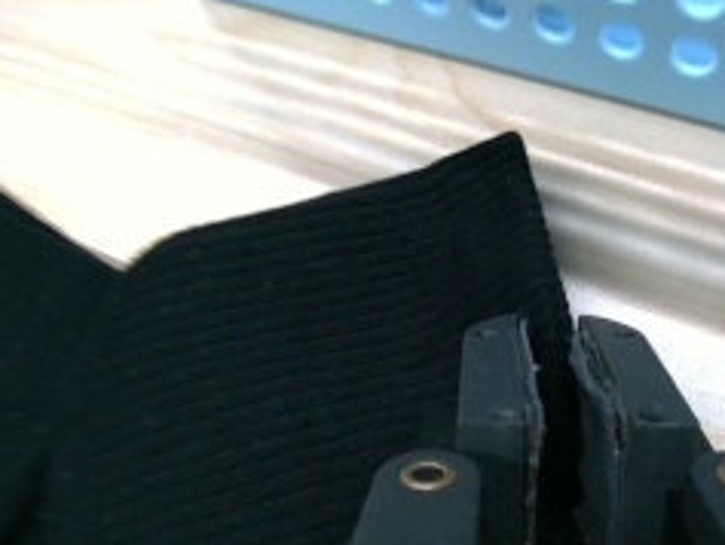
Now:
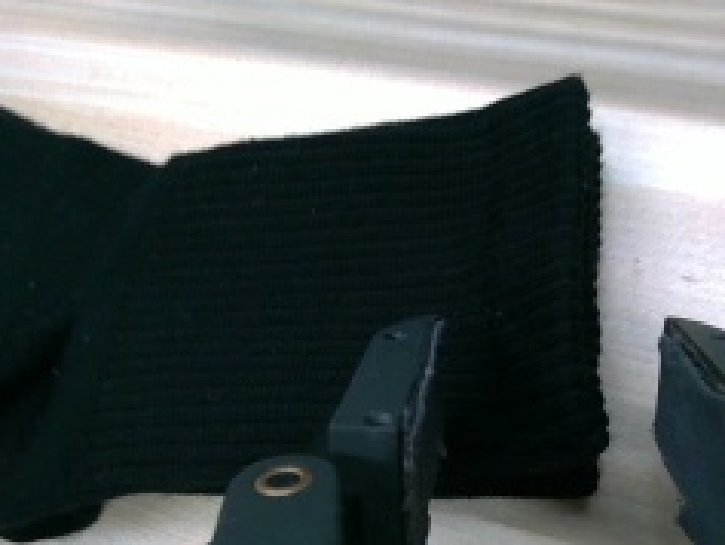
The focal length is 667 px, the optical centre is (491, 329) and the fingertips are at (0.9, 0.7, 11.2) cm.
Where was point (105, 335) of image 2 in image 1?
[84, 466]
